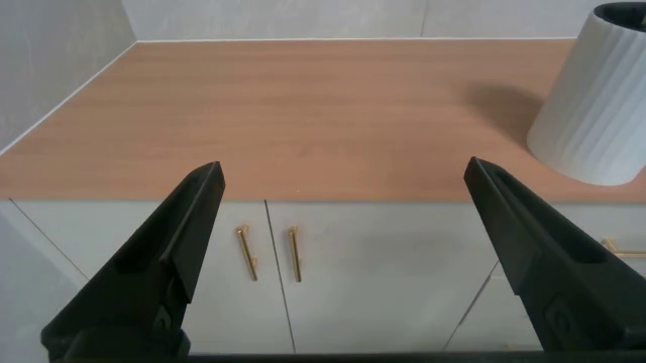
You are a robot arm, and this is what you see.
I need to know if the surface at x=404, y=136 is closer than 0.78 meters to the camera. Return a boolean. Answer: true
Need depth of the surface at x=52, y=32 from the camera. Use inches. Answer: 25.2 inches
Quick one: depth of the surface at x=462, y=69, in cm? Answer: 75.1 centimeters
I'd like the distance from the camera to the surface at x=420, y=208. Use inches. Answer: 18.6 inches
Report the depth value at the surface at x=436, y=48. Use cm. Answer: 84.4 centimeters
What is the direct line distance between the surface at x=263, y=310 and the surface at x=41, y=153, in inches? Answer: 21.1 inches
